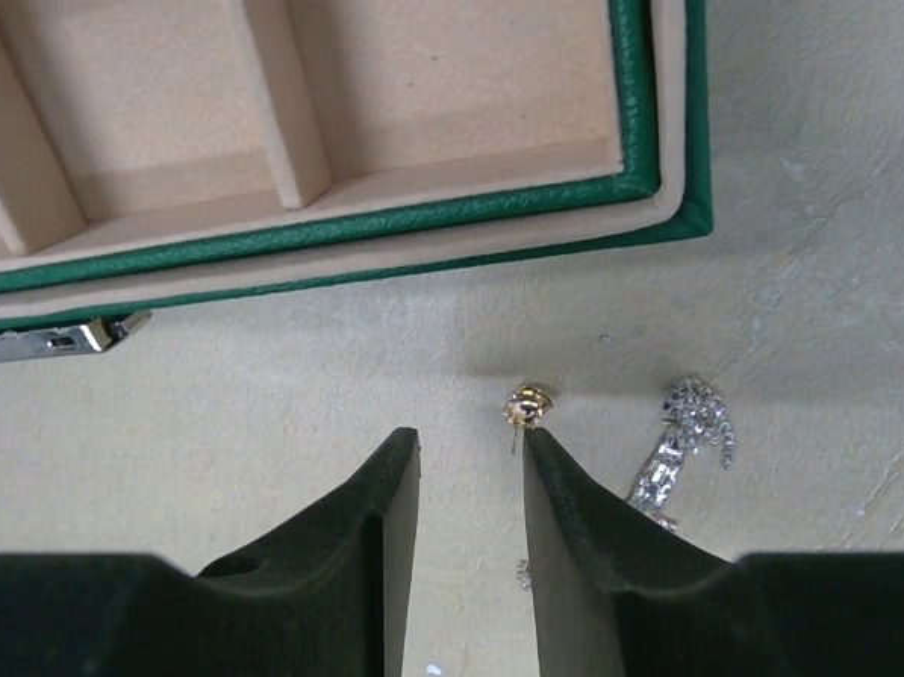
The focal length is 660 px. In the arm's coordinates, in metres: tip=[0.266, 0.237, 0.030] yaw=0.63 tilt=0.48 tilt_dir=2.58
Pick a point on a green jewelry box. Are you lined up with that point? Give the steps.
Green jewelry box: at (641, 205)
Spot straight below the gripper: (486, 397)
Gap right in the image ≈ 0.031 m
Gap up in the image ≈ 0.063 m
Image right, in the arm's axes = (cos(yaw), sin(yaw)) = (cos(0.63), sin(0.63)) = (0.808, 0.589)
Image up, in the arm's axes = (-sin(yaw), cos(yaw)) = (-0.589, 0.808)
Move = gap right * image right + gap up * image up = 0.031 * (0.808, 0.589) + 0.063 * (-0.589, 0.808) = (-0.012, 0.069) m
Goal = tip + move = (0.266, 0.237) + (-0.012, 0.069) = (0.254, 0.306) m
Distance to move = sqrt((-0.012)^2 + 0.069^2) = 0.070 m
Lined up (within 0.02 m)? 0.070 >= 0.02, so no
